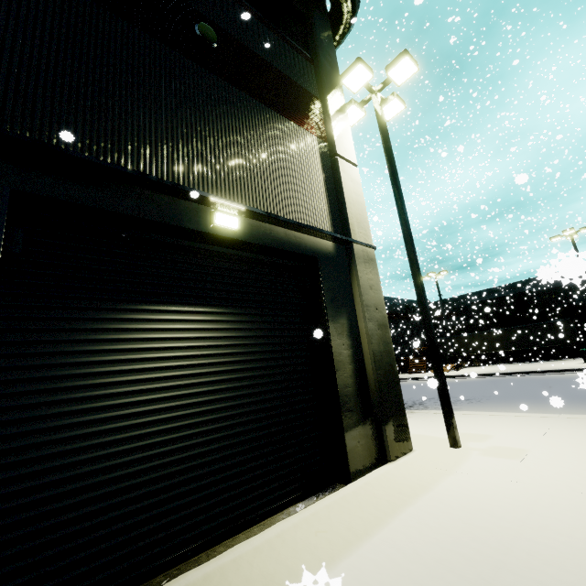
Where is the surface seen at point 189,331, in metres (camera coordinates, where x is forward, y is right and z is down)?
(4.51, -1.60, 0.60)

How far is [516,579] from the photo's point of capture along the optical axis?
8.68 ft

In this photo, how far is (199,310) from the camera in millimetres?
4703

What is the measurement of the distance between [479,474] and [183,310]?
5568 millimetres

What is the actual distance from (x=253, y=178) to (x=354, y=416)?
5176 millimetres

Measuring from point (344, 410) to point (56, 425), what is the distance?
451 centimetres

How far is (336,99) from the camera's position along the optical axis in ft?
28.1

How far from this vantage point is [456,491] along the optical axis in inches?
175

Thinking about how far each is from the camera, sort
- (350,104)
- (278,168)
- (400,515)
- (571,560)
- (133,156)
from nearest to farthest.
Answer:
(571,560), (400,515), (133,156), (278,168), (350,104)

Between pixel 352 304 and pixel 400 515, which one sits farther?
pixel 352 304

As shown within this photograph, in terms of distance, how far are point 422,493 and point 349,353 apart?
2.64 meters

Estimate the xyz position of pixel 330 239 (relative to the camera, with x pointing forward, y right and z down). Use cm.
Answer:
(679, 88, -124)

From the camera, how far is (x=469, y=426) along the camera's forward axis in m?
8.03

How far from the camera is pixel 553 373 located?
19500mm

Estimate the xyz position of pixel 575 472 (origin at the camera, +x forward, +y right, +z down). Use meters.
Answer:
(4.59, 4.42, 2.80)

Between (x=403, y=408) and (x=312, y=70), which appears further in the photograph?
(x=312, y=70)

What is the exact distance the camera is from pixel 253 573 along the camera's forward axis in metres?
3.12

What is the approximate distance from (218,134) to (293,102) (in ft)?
9.98

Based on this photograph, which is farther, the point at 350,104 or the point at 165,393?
the point at 350,104

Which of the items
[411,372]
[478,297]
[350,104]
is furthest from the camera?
[478,297]

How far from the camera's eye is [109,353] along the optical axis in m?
3.76

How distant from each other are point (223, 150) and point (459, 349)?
3869 cm

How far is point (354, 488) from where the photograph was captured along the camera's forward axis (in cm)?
493
